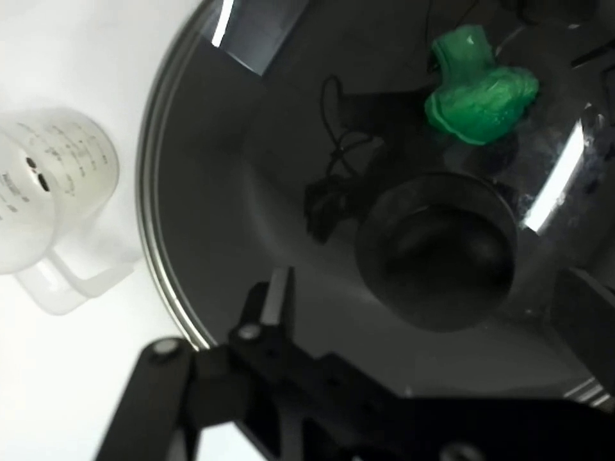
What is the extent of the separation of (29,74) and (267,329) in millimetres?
287

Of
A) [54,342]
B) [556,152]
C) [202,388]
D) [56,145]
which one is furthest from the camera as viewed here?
[54,342]

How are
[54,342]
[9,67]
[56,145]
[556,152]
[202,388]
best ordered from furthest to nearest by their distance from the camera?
1. [54,342]
2. [9,67]
3. [556,152]
4. [56,145]
5. [202,388]

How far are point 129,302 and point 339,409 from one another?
32.0 cm

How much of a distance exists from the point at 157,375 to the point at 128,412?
1.1 cm

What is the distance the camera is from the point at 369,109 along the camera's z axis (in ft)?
0.975

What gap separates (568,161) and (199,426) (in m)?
0.259

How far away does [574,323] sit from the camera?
14.3 centimetres

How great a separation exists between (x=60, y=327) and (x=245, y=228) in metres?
0.185

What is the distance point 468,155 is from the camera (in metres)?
0.296

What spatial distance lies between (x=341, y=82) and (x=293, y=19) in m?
0.046

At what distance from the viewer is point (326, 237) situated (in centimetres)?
32.7

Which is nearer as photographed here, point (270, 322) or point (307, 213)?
point (270, 322)

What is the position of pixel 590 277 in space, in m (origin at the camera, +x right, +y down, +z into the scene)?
(0.089, 0.015, 0.143)

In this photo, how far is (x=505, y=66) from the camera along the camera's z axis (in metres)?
0.264

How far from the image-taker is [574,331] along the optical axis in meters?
0.143

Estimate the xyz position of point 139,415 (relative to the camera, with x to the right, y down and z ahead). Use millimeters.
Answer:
(-31, 35, 89)

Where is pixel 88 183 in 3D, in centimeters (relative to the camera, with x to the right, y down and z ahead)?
(-12.6, -2.7, 27.9)

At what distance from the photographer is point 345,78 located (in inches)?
11.51

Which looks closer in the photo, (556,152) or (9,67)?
(556,152)

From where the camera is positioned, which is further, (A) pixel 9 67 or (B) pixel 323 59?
(A) pixel 9 67

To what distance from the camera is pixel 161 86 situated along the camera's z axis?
202 millimetres

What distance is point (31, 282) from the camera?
270mm
